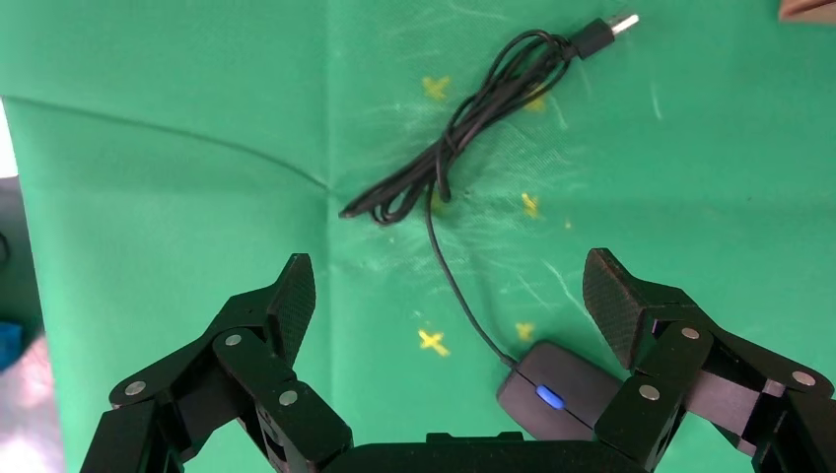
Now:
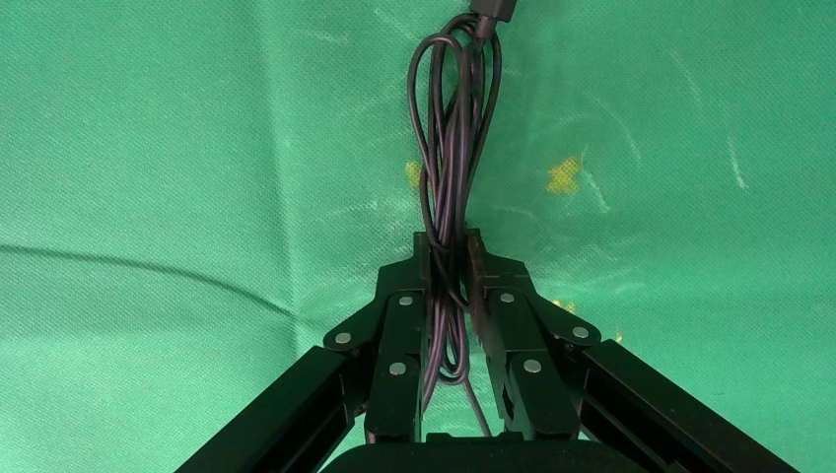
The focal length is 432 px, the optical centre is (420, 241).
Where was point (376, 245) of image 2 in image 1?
[396, 138]
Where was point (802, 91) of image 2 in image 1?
[701, 52]
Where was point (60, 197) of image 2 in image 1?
[157, 80]
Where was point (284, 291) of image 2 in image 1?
[323, 168]
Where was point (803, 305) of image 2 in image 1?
[696, 211]
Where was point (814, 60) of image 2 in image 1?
[710, 31]
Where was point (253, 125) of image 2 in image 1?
[313, 37]
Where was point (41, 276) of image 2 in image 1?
[133, 143]
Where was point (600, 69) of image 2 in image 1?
[566, 21]
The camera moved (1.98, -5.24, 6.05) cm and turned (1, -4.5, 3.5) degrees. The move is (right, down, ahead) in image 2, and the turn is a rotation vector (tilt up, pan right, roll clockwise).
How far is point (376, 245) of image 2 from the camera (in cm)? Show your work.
Match in image 1: (396, 138)
Lens distortion: small
Without the rotation = (396, 138) rotated by (-1, 4.5, -3.5) degrees = (424, 147)
Parallax in y = 147 - 245 = -98 px
Pixels from centre = 147 - 241 = -94 px
Depth = (focal length × move down - pixels from centre × move ahead) / parallax = (432 × (-5.24) - (-94) × 6.05) / (-98) = (-2263.68 - (-568.7)) / (-98) = -1694.98 / (-98) = 17.3 cm
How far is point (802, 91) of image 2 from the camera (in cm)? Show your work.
Match in image 1: (701, 52)
Lens distortion: small
Without the rotation = (701, 52) rotated by (-1, 4.5, -3.5) degrees = (737, 32)
Parallax in x = 737 - 802 = -65 px
Pixels from centre = 737 - 420 = 317 px
Depth = (focal length × move right - pixels from centre × move ahead) / parallax = (432 × 1.98 - 317 × 6.05) / (-65) = (855.36 - 1917.85) / (-65) = -1062.49 / (-65) = 16.3 cm
